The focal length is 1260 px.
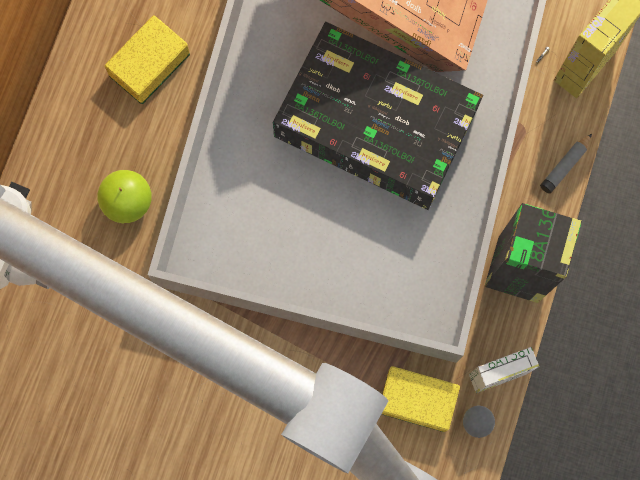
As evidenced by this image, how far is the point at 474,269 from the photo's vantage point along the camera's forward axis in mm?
1586

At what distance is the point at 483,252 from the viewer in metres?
1.57

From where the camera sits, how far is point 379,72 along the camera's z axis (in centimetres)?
162.0

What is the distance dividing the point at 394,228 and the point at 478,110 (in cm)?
19.7

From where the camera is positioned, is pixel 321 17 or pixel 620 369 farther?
pixel 620 369

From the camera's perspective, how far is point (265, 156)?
5.460 ft

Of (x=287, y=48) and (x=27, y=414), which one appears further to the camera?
(x=287, y=48)

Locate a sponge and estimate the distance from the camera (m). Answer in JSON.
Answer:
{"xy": [147, 59], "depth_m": 1.652}

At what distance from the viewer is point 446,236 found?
5.393 ft

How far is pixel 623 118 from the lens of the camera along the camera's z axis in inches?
93.50

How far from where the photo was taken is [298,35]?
1700mm

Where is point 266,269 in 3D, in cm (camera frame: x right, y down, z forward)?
(-6.9, 3.8, 163.2)

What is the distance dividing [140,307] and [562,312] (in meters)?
1.40

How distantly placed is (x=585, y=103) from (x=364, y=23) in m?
0.33

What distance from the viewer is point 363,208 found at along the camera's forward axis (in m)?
1.65

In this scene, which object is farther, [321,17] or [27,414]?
[321,17]

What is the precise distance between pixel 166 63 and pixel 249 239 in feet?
0.84

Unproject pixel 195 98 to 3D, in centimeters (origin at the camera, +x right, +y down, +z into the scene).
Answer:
(-16.6, -18.9, 168.3)
